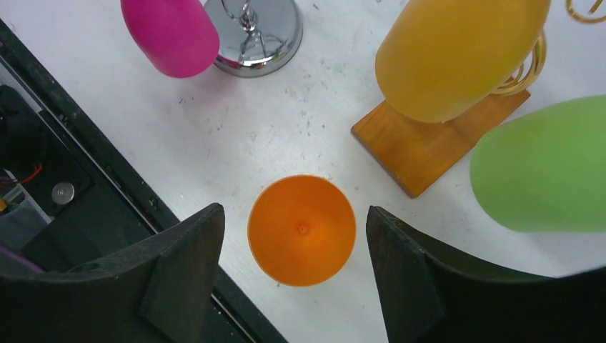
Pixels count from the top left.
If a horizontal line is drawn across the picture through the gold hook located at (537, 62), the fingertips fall below it.
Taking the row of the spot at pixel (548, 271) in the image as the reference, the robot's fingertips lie above it.
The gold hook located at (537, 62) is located 24.6 centimeters from the end effector's fingertips.
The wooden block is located 28.9 centimeters from the end effector's fingertips.
